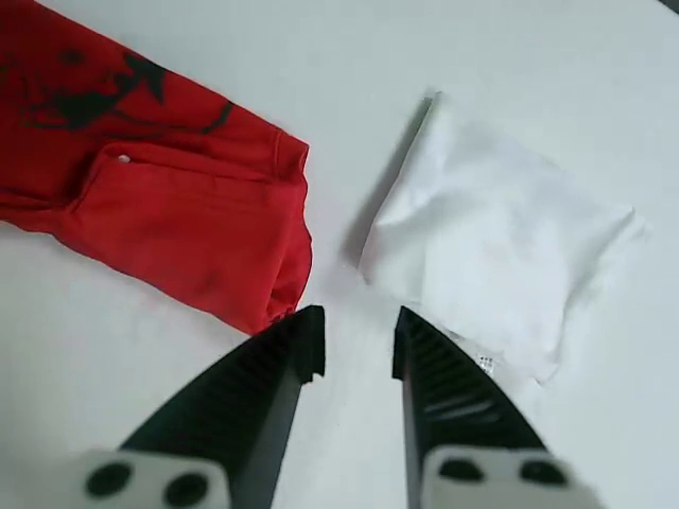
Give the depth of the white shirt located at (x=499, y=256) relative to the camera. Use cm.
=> 31.0 cm.
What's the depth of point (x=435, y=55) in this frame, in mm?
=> 322 mm.
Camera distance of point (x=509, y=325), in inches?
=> 11.9 in.
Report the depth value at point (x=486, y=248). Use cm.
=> 30.7 cm.
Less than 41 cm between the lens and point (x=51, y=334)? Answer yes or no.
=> Yes.
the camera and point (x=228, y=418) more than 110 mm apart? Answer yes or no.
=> No.
